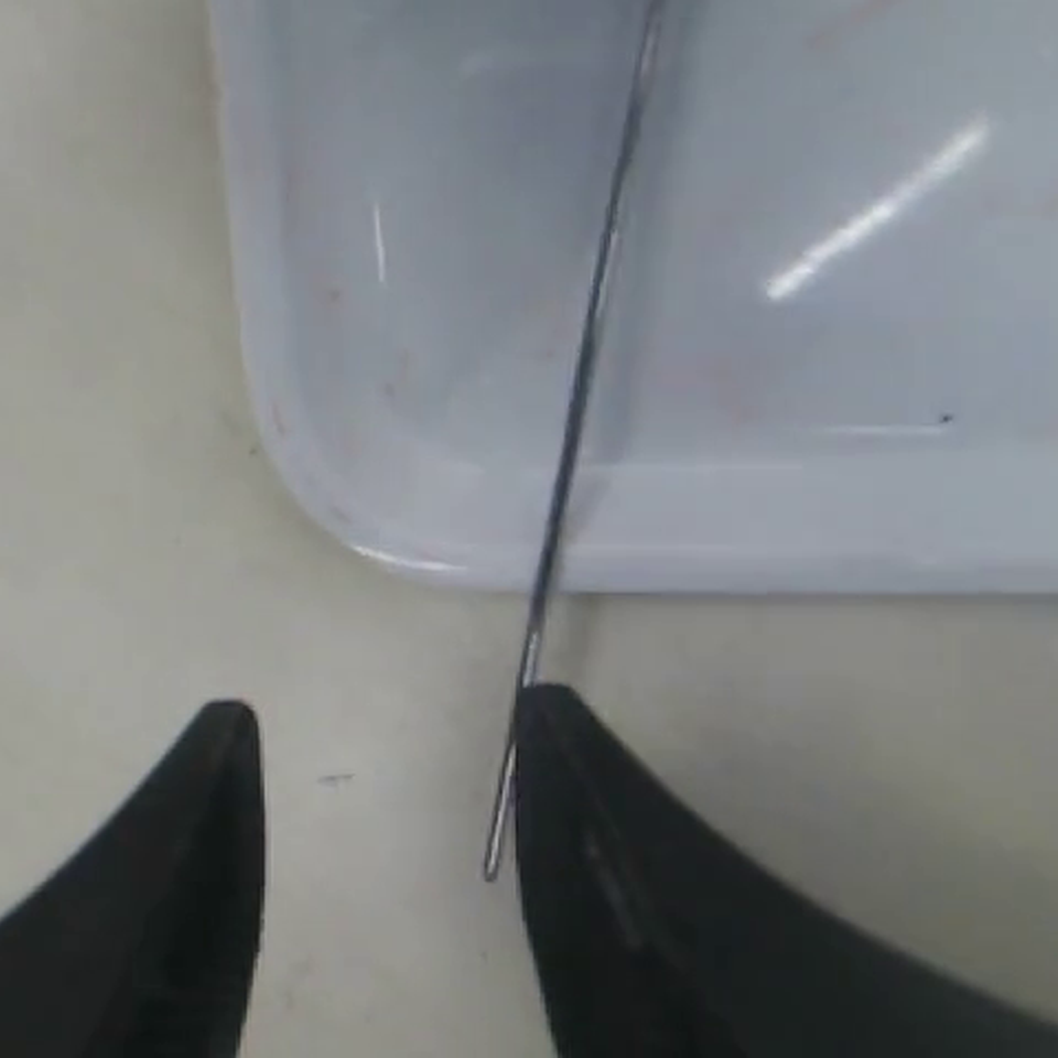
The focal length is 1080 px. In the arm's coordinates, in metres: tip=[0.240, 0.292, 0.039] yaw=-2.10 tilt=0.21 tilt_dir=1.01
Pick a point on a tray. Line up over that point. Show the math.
Tray: pixel (836, 406)
Going straight down, the gripper lands at: (446, 610)
Offset right in the image ≈ 0.049 m
Offset up in the image ≈ 0.035 m
Image right, in the arm's axes = (cos(yaw), sin(yaw)) = (cos(-2.10), sin(-2.10)) = (-0.505, -0.863)
Image up, in the arm's axes = (-sin(yaw), cos(yaw)) = (0.863, -0.505)
Move = offset right · image right + offset up · image up = 0.049 · (-0.505, -0.863) + 0.035 · (0.863, -0.505) = (0.005, -0.060) m
Target = tip + move = (0.240, 0.292) + (0.005, -0.060) = (0.245, 0.232) m
Distance to move = √(0.005² + (-0.060)²) = 0.060 m
Lined up before moving (within 0.02 m)? 0.060 ≥ 0.02, so no
